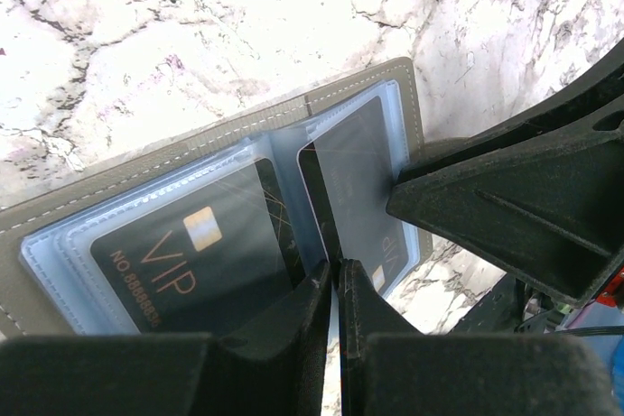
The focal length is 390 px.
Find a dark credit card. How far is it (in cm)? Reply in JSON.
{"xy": [199, 263], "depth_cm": 11.4}
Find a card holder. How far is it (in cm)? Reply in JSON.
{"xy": [167, 256], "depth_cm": 10.7}
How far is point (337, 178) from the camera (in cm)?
14.4
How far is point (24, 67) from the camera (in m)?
0.088
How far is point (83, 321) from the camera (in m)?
0.098
